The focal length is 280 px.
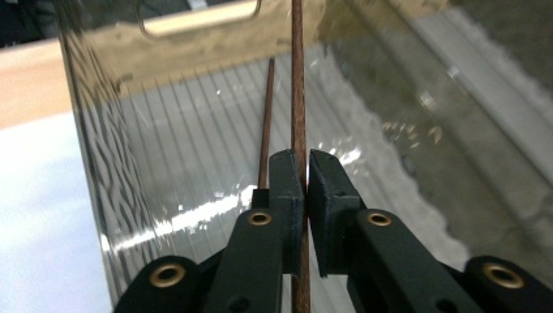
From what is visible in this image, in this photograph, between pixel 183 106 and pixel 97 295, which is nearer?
pixel 97 295

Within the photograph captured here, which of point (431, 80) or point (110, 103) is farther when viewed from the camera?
point (110, 103)

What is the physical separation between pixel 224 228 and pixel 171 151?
65 millimetres

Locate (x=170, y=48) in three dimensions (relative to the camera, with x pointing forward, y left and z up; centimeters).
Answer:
(21.1, 8.0, 8.1)

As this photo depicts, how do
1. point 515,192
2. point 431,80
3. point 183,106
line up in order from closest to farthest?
point 515,192, point 431,80, point 183,106

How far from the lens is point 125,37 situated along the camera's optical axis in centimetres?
19.0

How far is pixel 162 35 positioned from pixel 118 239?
0.15m

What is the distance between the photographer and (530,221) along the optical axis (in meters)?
0.14

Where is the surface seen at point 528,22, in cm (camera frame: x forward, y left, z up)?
(24.4, -21.8, 11.6)

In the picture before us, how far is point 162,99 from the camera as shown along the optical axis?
0.21 meters

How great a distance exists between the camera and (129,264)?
11.1 cm

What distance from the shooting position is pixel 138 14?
0.596 ft

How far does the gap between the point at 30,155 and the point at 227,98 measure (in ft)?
0.44

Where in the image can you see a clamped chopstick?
(299, 123)

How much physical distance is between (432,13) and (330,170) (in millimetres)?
295

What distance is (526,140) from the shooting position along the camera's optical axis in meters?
0.23

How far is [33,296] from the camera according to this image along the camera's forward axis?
15.1 cm

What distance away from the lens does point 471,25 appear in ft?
0.94
